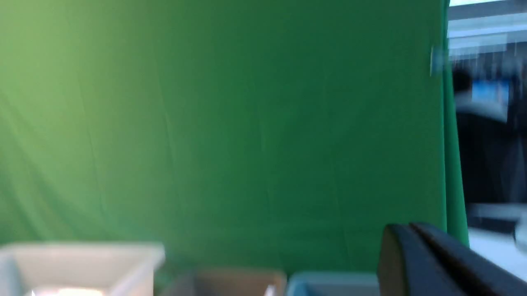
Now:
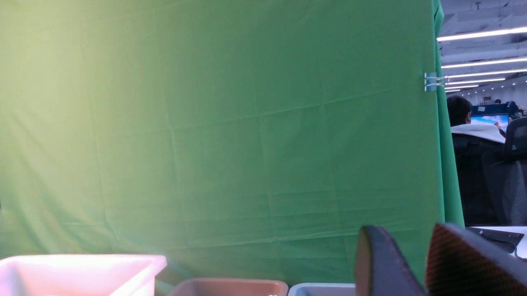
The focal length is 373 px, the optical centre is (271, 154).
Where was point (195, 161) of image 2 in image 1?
[191, 148]
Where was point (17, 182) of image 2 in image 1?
[9, 168]
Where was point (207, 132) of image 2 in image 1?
[203, 118]
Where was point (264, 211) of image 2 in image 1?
[262, 200]
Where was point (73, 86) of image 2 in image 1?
[62, 70]
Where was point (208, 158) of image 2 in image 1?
[205, 145]
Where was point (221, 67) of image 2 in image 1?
[216, 50]
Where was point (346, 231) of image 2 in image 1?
[346, 221]
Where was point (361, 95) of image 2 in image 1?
[363, 81]
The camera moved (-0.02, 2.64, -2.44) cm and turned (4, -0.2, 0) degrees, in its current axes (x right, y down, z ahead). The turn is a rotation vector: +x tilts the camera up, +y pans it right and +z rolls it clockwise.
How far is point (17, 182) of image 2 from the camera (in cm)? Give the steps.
Match in image 1: (9, 168)
Lens distortion: small
Without the rotation = (9, 168) rotated by (-4, 0.2, 0) degrees = (10, 194)
Disparity in y = 194 - 182 = 12 px
Pixels from centre = 194 - 154 = 40 px
Depth = (focal length * move down - pixels from centre * move ahead) / disparity = (373 * 2.64 - 40 * (-2.44)) / 12 = (984.72 - (-97.6)) / 12 = 1082.32 / 12 = 90.2 cm
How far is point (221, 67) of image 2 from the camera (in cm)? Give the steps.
Match in image 1: (216, 50)
Lens distortion: small
Without the rotation = (216, 50) rotated by (-4, 0.2, 0) degrees = (218, 78)
Disparity in y = 78 - 67 = 11 px
Pixels from centre = 78 - 154 = -76 px
Depth = (focal length * move down - pixels from centre * move ahead) / disparity = (373 * 2.64 - (-76) * (-2.44)) / 11 = (984.72 - 185.44) / 11 = 799.28 / 11 = 72.7 cm
